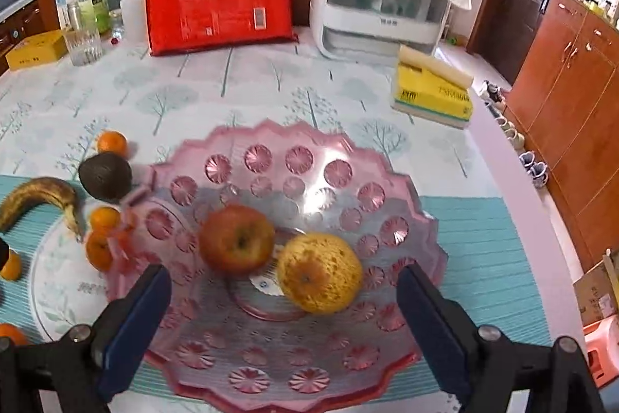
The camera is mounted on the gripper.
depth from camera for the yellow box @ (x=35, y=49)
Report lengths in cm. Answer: 52.5 cm.
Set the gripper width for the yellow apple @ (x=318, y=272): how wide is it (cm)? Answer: 6.9 cm.
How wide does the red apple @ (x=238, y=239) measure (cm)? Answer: 6.4 cm.
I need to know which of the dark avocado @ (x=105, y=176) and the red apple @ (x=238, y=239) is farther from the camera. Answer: The dark avocado.
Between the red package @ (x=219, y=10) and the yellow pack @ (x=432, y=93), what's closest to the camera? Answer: The yellow pack.
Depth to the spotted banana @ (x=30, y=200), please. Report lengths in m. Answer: 0.293 m.
